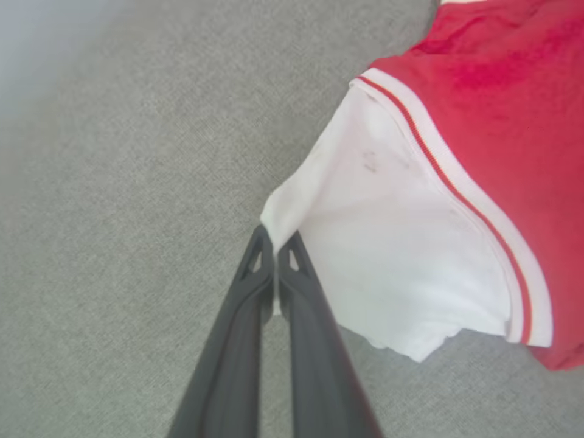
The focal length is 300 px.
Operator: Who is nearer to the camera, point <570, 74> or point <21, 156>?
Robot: point <570, 74>
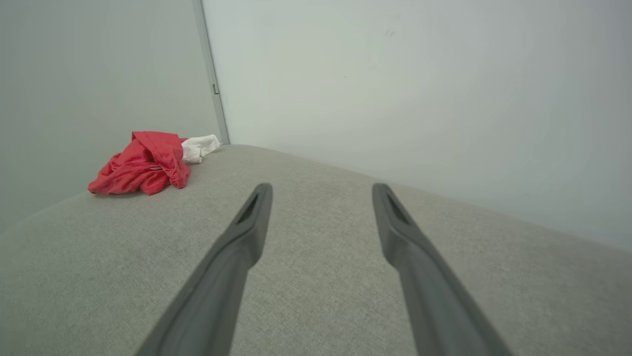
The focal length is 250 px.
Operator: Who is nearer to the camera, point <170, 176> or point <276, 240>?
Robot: point <276, 240>
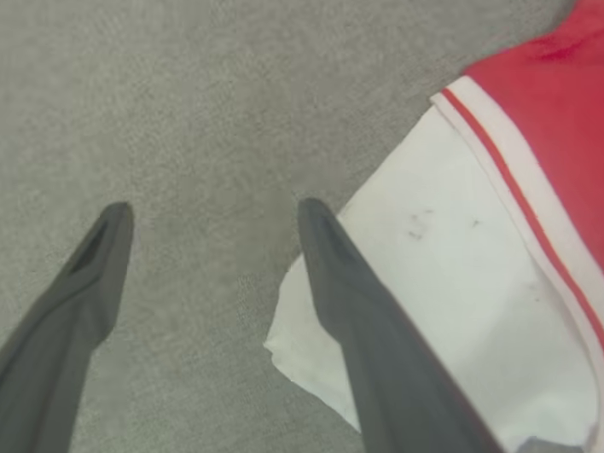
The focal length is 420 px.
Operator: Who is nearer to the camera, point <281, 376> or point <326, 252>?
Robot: point <326, 252>
